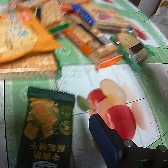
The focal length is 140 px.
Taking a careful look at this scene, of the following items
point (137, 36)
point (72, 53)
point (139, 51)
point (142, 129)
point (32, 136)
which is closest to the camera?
point (32, 136)

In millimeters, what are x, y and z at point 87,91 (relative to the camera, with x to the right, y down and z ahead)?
(4, 9, 168)

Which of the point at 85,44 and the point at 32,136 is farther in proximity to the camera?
the point at 85,44

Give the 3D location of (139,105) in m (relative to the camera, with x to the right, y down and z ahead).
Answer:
(0.086, 0.031, 0.189)

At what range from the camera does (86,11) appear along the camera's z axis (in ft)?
0.704

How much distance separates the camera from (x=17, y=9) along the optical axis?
0.201 m

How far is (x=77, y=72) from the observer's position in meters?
0.178

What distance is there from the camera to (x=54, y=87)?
15.3 centimetres

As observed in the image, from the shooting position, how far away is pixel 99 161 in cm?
12.5

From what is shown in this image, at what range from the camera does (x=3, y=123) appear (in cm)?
10.9

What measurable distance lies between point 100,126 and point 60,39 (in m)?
0.154

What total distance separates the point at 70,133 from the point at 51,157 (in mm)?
31

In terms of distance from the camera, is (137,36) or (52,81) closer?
(52,81)

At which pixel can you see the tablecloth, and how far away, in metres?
(147, 109), 0.190 metres

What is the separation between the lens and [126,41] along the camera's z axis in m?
0.244

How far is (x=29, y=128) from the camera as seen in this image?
117 mm

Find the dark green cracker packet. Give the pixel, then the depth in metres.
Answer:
(45, 138), 0.118 metres

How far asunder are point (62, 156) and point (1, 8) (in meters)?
0.289

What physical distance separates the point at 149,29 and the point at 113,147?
0.460 m
